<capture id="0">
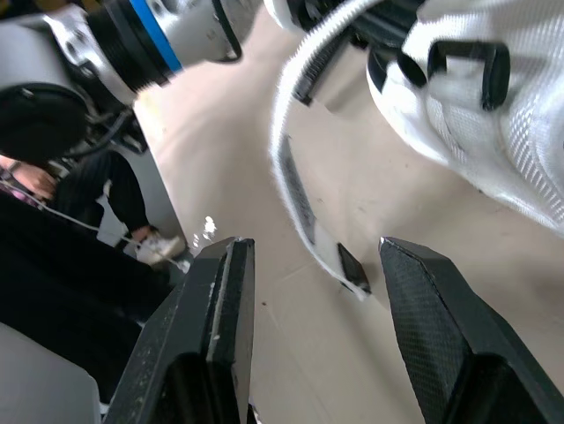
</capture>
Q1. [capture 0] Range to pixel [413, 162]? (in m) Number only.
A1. 0.153

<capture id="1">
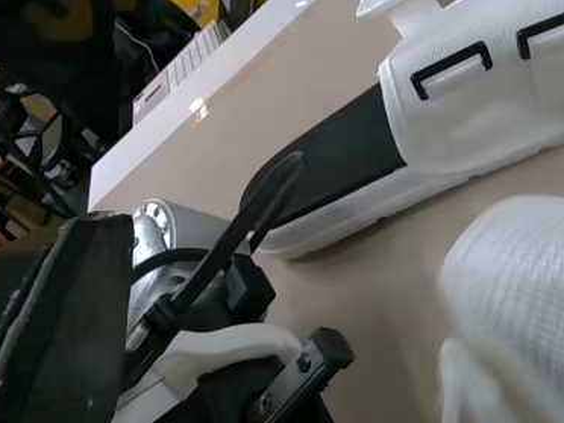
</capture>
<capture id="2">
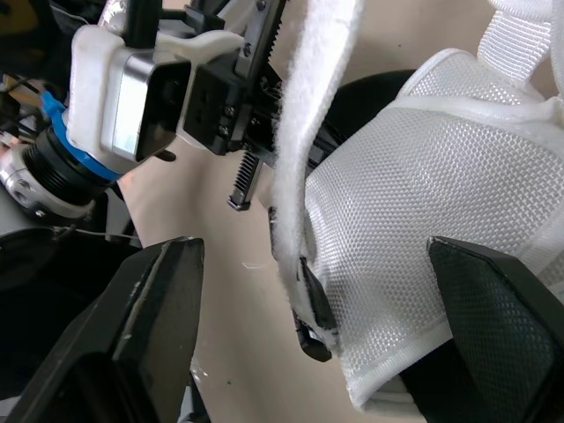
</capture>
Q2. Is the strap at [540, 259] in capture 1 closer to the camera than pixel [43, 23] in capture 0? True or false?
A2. true

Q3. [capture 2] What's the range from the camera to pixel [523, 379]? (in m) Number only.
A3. 0.063

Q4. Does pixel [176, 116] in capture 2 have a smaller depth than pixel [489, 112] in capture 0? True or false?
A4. false

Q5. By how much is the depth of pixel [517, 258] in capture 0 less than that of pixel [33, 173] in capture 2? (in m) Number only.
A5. 0.113

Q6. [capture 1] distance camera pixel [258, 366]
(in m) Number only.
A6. 0.214

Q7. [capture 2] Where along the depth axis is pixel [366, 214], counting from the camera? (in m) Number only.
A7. 0.113

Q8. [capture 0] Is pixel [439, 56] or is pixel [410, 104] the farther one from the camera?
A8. pixel [410, 104]

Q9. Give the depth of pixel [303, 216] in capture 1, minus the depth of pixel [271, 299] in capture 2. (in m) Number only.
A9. 0.115

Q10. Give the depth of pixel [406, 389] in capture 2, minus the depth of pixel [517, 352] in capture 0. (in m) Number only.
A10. 0.050

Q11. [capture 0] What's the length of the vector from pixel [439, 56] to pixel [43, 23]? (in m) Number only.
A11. 0.233

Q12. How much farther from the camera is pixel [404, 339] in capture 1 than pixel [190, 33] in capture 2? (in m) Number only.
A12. 0.057

